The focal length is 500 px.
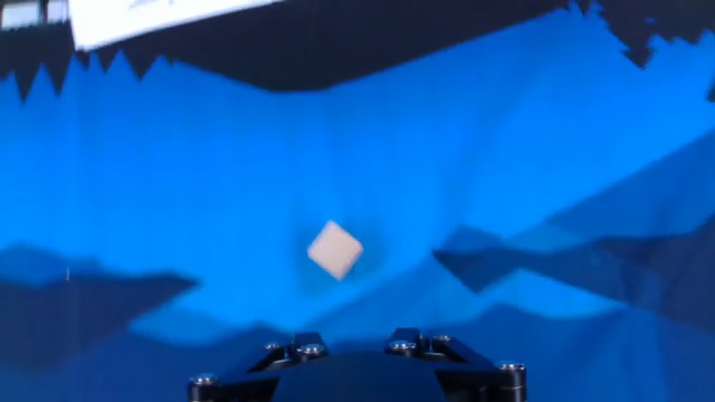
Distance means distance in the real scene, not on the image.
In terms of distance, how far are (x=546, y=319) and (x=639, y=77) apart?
0.196m

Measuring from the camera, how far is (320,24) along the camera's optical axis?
0.383 metres

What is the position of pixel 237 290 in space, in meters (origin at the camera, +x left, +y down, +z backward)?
(0.088, 0.059, -0.358)

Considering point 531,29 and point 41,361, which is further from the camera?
point 531,29

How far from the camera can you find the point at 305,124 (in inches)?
14.73

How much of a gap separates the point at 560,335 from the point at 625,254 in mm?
76

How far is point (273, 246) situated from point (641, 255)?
26.6 cm

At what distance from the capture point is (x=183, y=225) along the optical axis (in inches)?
14.31

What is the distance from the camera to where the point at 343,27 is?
1.259 ft

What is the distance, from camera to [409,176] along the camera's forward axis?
14.60 inches

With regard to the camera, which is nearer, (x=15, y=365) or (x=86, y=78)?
(x=15, y=365)

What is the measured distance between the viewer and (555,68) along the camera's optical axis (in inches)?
15.07

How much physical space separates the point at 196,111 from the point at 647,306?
35.6 centimetres

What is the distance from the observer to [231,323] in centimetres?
35.5

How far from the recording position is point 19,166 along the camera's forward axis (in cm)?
36.7

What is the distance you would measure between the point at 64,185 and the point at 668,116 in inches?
17.63

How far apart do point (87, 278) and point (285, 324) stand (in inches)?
5.64

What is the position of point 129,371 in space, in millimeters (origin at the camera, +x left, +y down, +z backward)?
(161, 113, -350)

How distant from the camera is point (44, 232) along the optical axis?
0.361 meters

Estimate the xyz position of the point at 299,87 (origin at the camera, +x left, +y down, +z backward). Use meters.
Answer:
(0.046, -0.090, -0.377)
